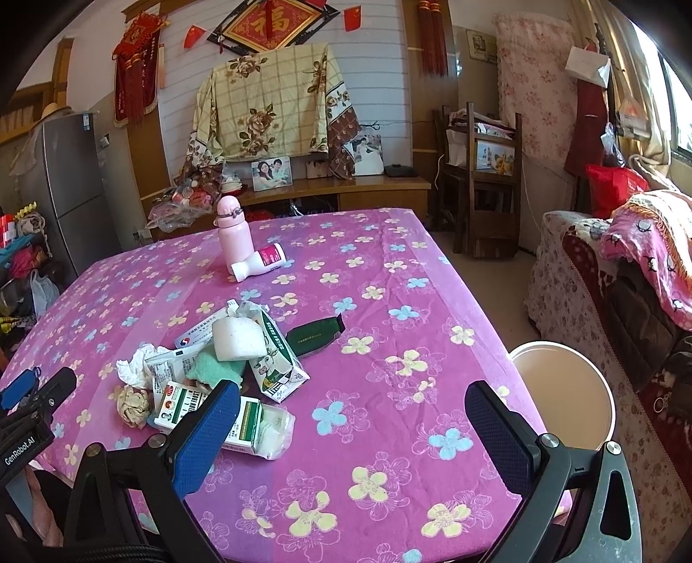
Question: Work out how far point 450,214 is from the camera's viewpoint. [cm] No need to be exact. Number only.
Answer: 162

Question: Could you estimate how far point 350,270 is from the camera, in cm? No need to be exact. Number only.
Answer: 52

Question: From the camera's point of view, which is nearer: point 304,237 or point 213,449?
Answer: point 213,449

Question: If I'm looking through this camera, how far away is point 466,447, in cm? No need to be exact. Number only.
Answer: 23

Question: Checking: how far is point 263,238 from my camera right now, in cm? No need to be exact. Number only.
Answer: 71

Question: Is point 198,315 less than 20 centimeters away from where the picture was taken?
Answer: No.

